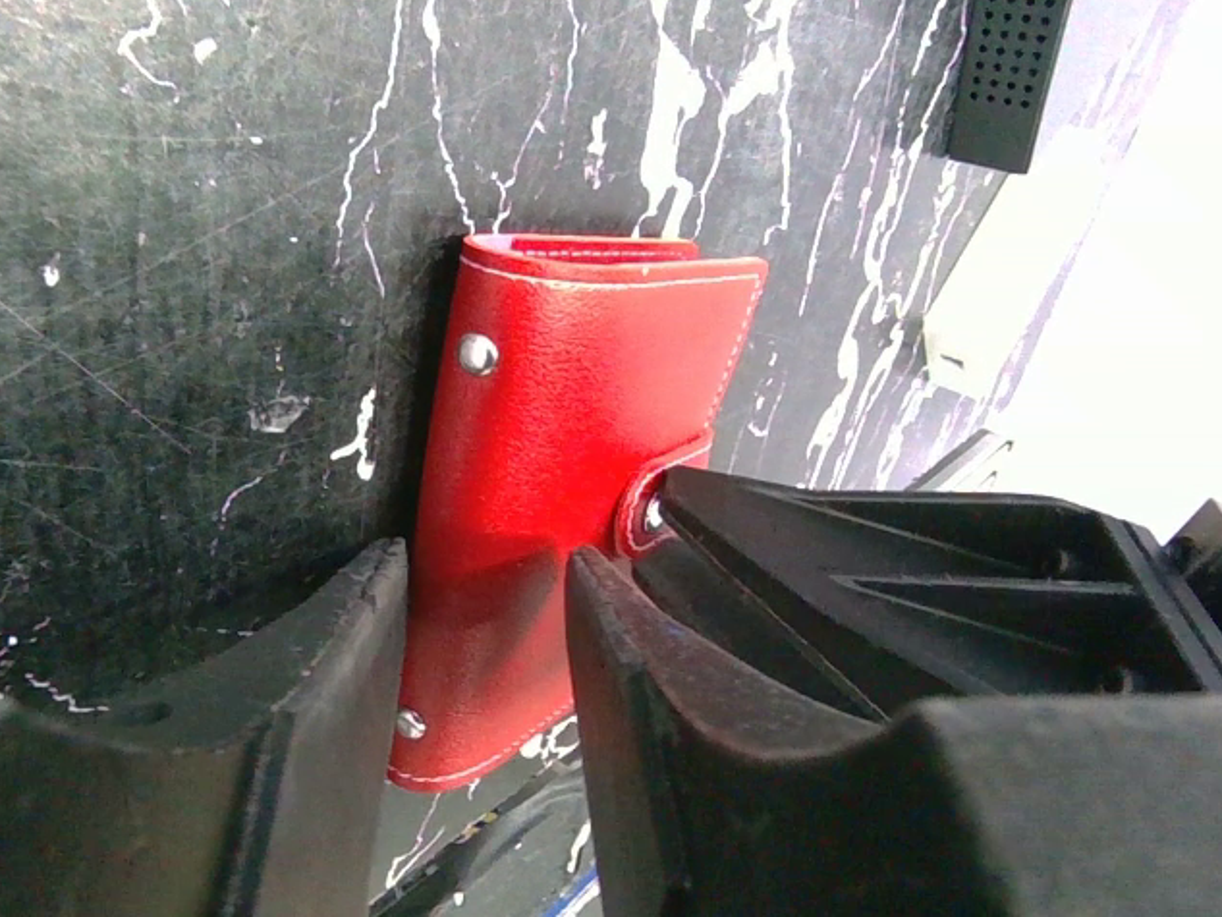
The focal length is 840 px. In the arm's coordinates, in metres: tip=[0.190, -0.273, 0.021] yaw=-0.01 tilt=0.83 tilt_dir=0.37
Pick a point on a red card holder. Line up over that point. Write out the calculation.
Red card holder: pixel (595, 336)
Spot straight below the gripper: (479, 560)
Gap right in the picture ≈ 0.018 m
Gap up in the picture ≈ 0.041 m
Picture right, in the arm's axes = (cos(yaw), sin(yaw)) = (cos(-0.01), sin(-0.01)) = (1.000, -0.010)
Picture up, in the arm's axes = (-sin(yaw), cos(yaw)) = (0.010, 1.000)
Move = gap right * picture right + gap up * picture up = 0.018 * (1.000, -0.010) + 0.041 * (0.010, 1.000) = (0.018, 0.041) m
New position = tip + move = (0.190, -0.273) + (0.018, 0.041) = (0.208, -0.232) m
Distance to move = sqrt(0.018^2 + 0.041^2) = 0.045 m
Lined up before moving (within 0.02 m)? 0.045 >= 0.02, so no
